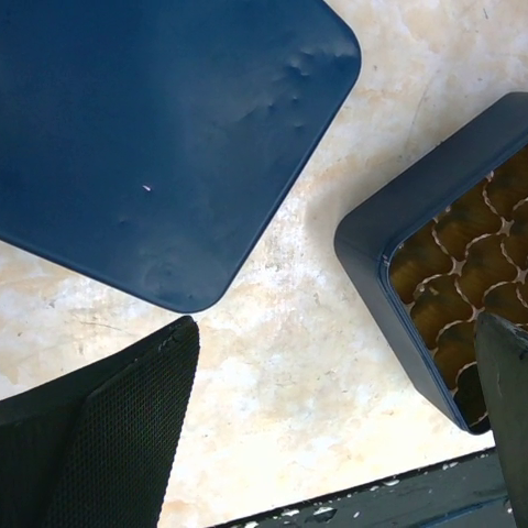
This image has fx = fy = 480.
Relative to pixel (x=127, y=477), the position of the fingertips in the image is higher.
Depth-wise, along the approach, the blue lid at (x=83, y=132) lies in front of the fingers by 10.6cm.
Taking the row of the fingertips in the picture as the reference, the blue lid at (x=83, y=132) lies above it.
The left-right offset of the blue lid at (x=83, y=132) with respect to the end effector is 11.8cm to the left.
